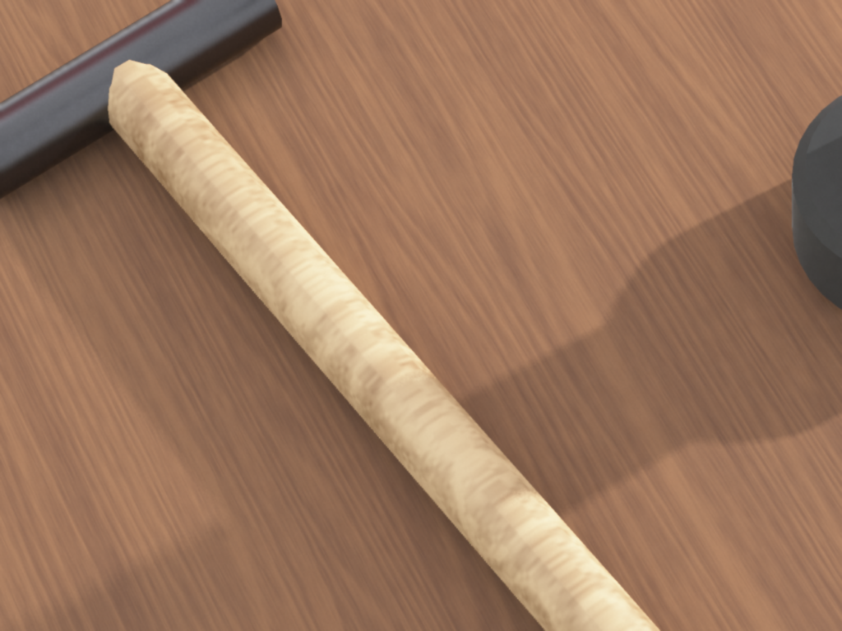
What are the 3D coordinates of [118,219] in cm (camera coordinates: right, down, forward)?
(-9.7, -3.1, 100.8)

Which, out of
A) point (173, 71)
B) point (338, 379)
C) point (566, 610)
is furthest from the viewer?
point (173, 71)

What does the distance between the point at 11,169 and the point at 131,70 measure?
0.165ft

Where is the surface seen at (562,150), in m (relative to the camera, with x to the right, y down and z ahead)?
(0.045, -0.053, 1.006)

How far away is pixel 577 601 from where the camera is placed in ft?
2.905

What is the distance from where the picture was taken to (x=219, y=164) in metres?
0.985

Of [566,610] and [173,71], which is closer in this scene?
[566,610]

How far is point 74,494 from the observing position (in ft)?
3.124

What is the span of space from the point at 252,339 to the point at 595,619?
0.160m

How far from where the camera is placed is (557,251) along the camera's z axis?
98.4 cm

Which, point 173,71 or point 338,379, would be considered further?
point 173,71

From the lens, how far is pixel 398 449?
929 mm

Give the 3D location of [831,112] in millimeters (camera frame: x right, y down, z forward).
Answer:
(125, -62, 960)

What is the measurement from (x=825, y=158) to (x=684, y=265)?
0.189 ft

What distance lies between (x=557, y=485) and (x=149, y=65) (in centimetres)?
19.9

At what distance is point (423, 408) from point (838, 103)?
0.161 metres

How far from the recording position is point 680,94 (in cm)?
101.4

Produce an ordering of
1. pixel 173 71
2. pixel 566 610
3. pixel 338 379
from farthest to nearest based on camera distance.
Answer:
pixel 173 71 > pixel 338 379 > pixel 566 610

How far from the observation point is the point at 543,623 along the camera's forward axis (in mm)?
894

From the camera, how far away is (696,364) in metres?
0.956

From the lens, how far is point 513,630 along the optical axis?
0.911 meters

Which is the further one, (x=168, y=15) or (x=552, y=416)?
(x=168, y=15)

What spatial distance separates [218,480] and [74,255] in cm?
10.0
